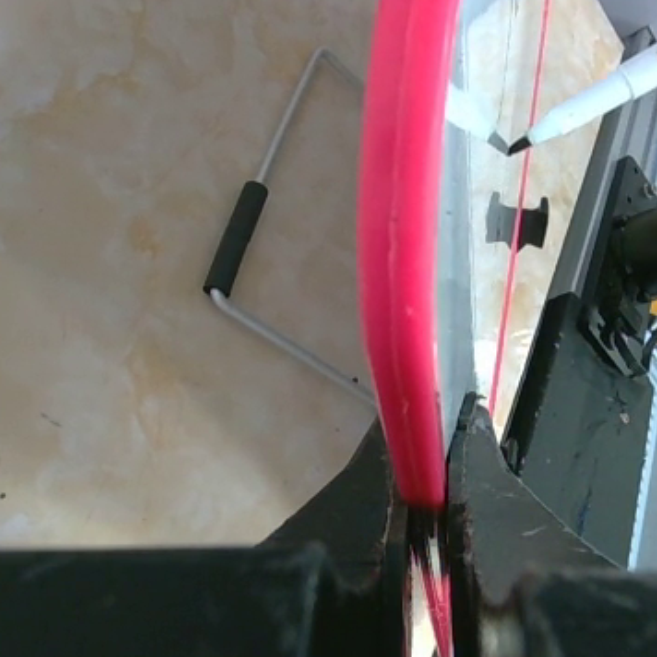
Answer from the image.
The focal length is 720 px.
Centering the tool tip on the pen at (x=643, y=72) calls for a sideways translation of 5.5 centimetres right.
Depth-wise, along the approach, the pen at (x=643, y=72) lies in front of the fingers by 9.1 centimetres.
